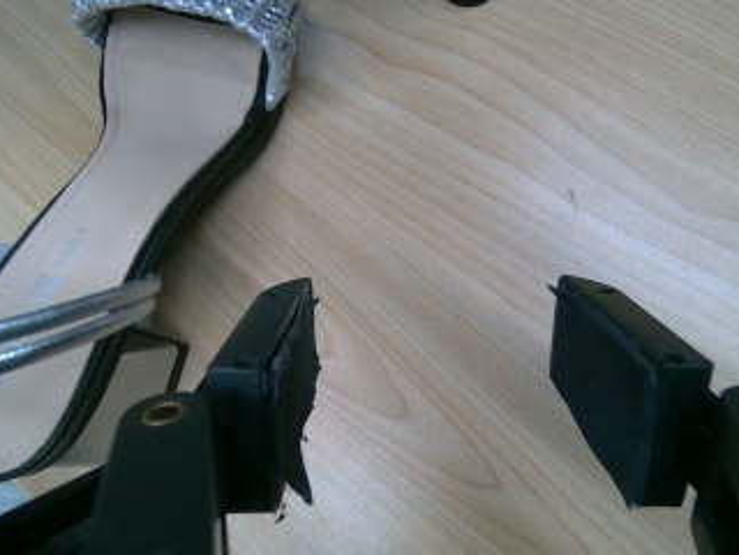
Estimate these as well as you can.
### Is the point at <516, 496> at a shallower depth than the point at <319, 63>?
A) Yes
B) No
A

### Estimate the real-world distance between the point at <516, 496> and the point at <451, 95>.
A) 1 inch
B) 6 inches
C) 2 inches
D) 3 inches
B

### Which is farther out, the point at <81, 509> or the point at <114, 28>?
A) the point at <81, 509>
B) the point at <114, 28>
B

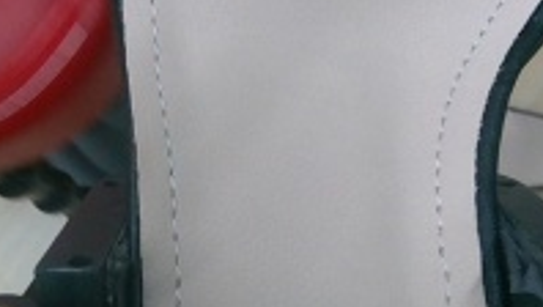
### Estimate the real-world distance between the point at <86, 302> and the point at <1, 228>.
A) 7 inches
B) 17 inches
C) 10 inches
B

